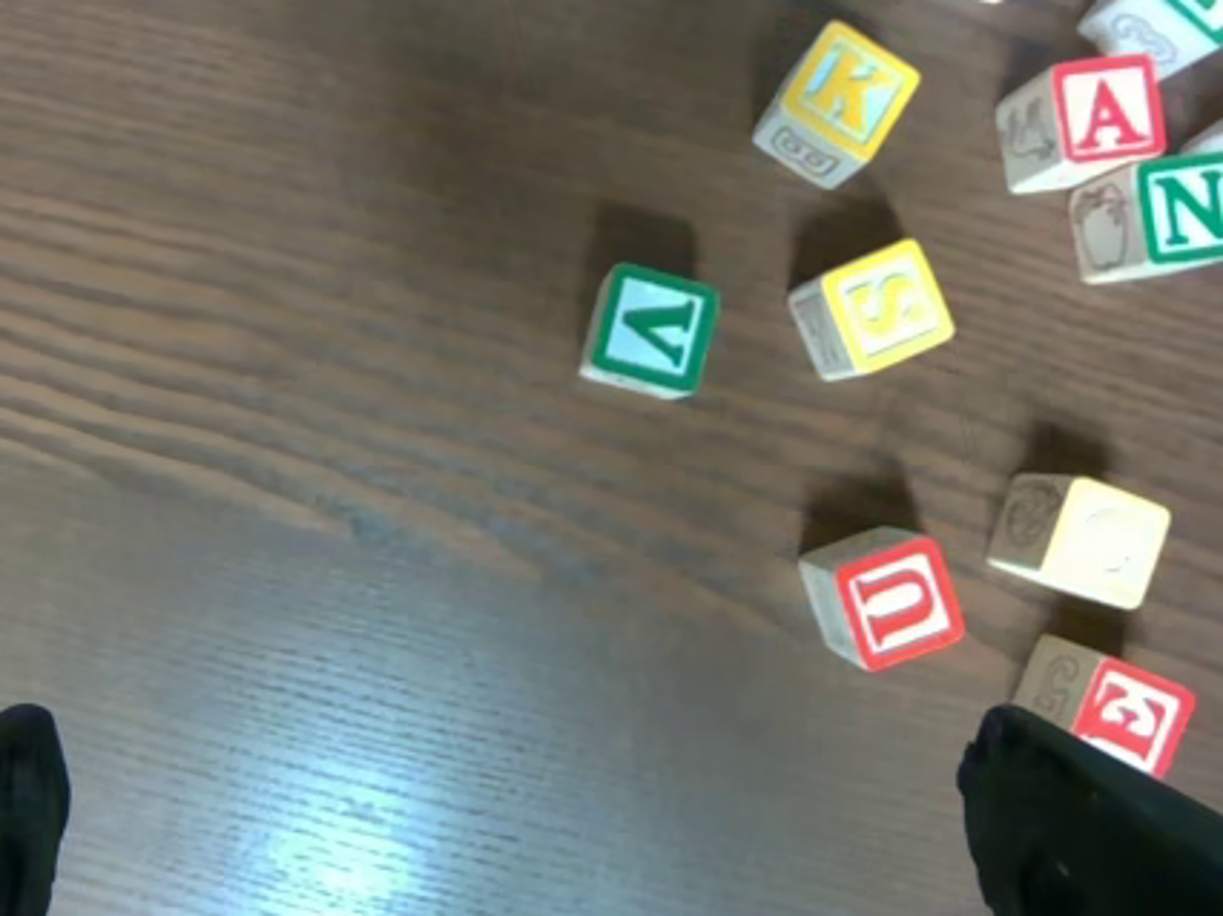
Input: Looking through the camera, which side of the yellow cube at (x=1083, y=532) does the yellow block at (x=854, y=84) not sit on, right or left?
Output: right
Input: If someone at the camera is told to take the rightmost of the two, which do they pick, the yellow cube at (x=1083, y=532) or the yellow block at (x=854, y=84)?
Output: the yellow cube
